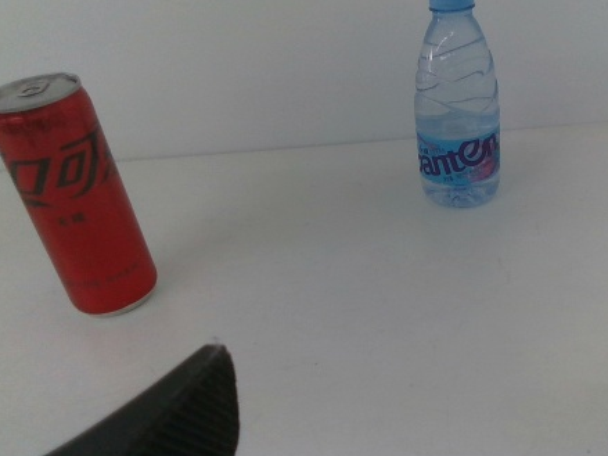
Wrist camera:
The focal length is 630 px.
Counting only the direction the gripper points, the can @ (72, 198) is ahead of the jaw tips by 24.8 cm.
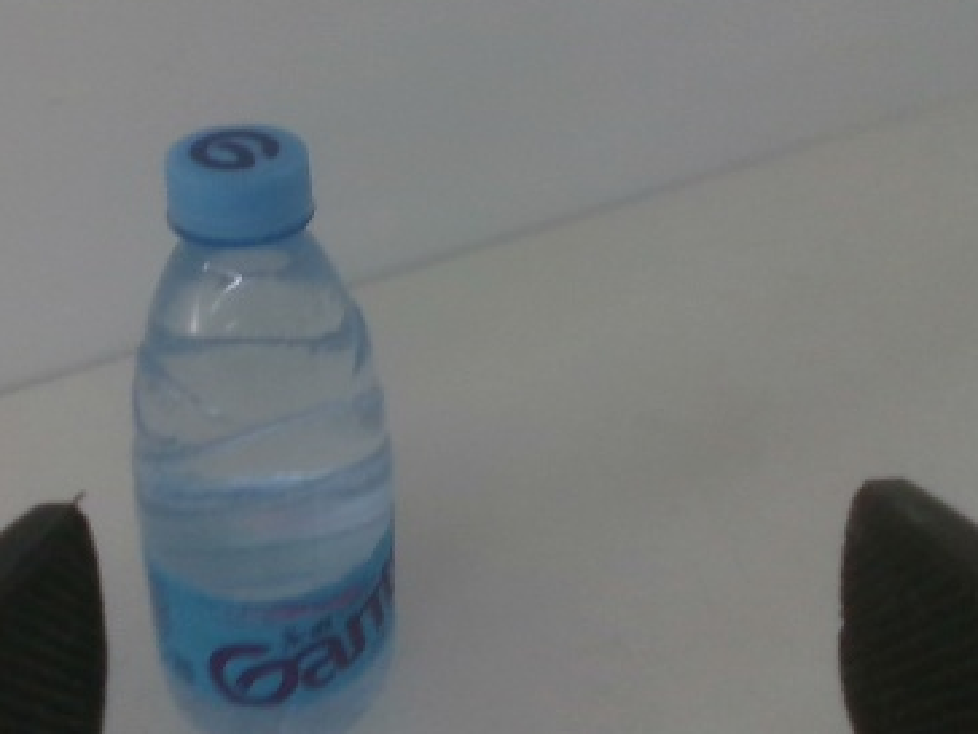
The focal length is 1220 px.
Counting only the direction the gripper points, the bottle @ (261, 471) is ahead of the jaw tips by 14.7 cm.
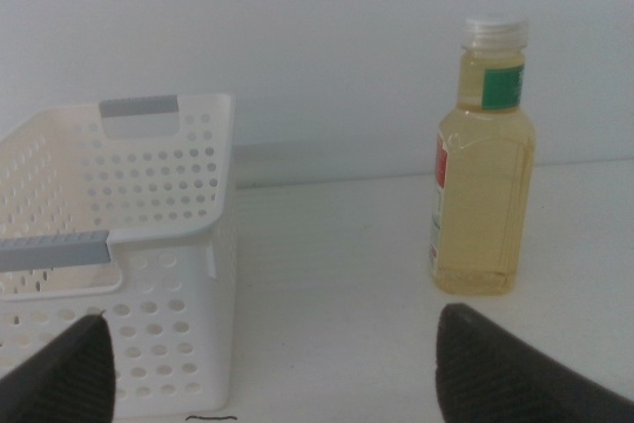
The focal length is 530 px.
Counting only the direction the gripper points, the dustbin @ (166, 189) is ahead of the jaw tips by 39.2 cm.
